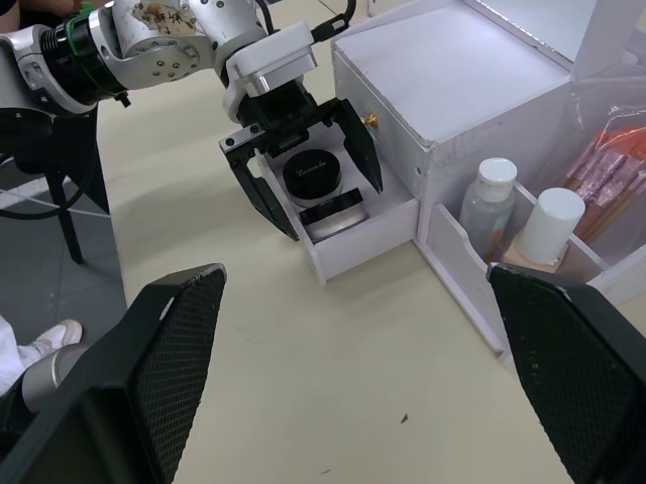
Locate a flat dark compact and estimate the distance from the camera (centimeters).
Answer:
(333, 213), 31.5 centimeters

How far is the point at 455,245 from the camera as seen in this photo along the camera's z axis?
0.944 ft

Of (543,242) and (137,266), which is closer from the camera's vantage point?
(543,242)

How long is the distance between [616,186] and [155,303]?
335mm

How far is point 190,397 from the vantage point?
7.8 centimetres

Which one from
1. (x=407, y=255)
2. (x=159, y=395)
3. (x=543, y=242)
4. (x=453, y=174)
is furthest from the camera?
(x=407, y=255)

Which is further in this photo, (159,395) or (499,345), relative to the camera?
(499,345)

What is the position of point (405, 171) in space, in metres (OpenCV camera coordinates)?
(0.063, -0.049, 0.301)

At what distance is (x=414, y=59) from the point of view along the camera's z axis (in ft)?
1.027

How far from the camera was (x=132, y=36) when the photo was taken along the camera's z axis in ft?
0.898

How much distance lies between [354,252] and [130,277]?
0.205 m

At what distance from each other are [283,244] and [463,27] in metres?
0.242

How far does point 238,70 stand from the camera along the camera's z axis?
0.239 meters

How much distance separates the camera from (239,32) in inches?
10.69

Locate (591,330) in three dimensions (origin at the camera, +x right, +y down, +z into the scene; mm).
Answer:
(45, 16, 66)

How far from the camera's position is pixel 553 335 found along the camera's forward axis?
0.247ft

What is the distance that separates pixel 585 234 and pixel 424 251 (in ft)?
0.416

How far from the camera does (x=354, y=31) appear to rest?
0.347 m
